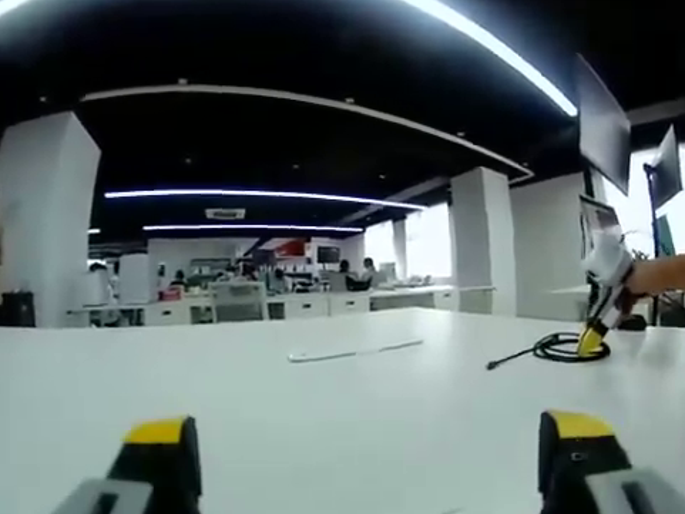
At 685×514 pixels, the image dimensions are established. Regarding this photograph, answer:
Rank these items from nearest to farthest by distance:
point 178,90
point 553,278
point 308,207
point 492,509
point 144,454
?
point 144,454 → point 492,509 → point 178,90 → point 553,278 → point 308,207

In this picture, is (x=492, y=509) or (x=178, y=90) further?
(x=178, y=90)

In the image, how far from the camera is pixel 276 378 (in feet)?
1.39

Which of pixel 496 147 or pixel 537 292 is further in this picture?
pixel 537 292

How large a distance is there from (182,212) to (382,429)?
6019mm

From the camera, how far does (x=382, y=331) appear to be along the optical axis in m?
0.78

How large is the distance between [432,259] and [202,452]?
587.6cm

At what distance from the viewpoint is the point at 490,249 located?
4.09 meters

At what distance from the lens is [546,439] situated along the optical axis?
0.07 m

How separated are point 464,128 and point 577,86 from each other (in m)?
3.17

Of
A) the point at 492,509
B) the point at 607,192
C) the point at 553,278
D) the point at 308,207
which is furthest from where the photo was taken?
the point at 308,207

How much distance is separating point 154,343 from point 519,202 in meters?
5.65

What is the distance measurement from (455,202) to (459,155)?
91.5 cm

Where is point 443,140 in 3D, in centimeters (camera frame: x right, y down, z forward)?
(133.2, -160.4, 368.9)

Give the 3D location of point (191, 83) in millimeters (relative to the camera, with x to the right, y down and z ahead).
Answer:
(-1353, -1552, 2086)

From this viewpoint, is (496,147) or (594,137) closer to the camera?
(594,137)

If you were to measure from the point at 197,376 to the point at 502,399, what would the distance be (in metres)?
0.44

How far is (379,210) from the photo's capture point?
19.526 ft

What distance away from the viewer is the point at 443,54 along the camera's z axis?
2131 millimetres

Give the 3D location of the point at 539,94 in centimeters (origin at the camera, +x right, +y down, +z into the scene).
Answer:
(210.6, -186.6, 243.5)

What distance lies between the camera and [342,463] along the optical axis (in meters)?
0.20

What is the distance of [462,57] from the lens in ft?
6.99

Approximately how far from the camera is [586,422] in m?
0.06
